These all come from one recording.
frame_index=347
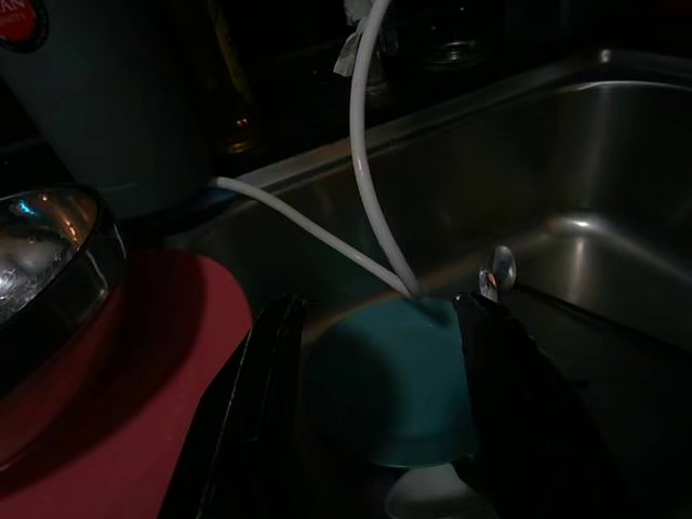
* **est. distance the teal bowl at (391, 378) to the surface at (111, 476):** 12.5in
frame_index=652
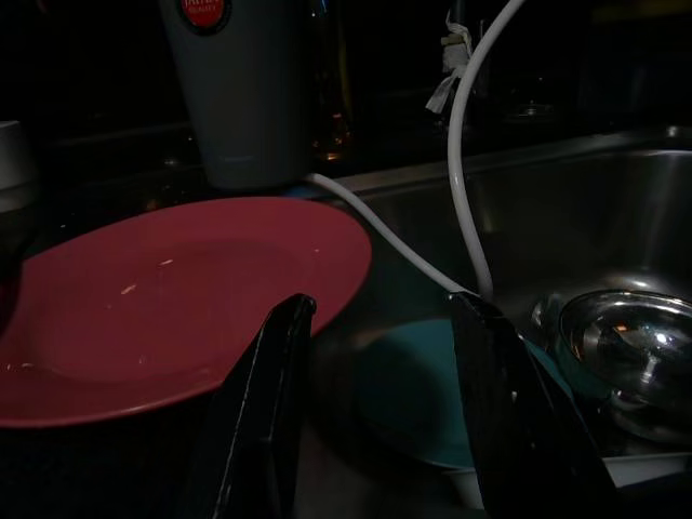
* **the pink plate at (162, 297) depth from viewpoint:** 10.4in
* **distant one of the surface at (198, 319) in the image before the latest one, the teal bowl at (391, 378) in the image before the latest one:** the teal bowl at (391, 378) in the image before the latest one
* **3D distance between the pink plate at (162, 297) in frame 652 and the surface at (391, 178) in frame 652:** 11.6in
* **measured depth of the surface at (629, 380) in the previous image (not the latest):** 16.7in
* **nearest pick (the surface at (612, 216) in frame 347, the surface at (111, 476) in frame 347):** the surface at (111, 476) in frame 347
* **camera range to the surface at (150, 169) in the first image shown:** 13.7in
